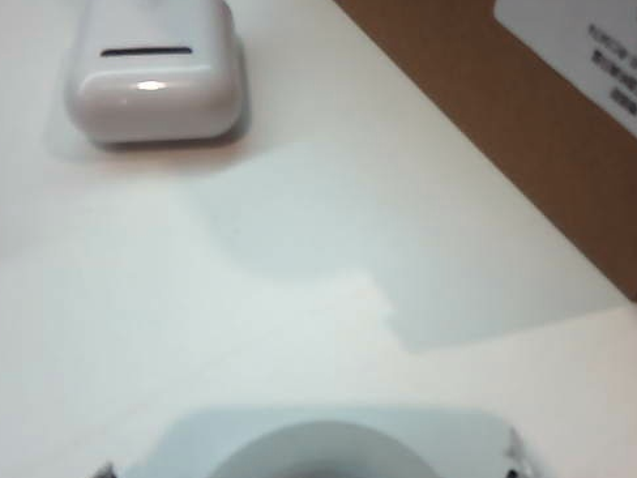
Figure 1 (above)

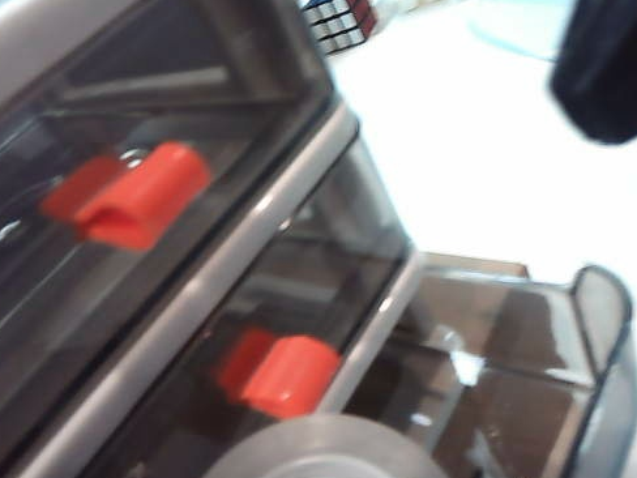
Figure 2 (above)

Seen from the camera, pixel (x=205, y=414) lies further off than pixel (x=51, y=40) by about 1.1 inches.
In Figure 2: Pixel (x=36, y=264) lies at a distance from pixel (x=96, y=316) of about 0.6 inches.
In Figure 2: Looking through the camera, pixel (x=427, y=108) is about 20.5 inches away.
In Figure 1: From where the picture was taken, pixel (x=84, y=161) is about 6.3 inches away.
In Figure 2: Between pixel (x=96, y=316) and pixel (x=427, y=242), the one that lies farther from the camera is pixel (x=427, y=242).
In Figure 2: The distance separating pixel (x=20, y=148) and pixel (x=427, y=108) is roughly 17.9 inches.
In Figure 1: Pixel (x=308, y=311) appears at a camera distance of 5.3 inches.
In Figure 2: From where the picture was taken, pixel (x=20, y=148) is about 4.0 inches away.
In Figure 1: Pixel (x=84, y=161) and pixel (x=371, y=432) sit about 4.0 inches from each other.
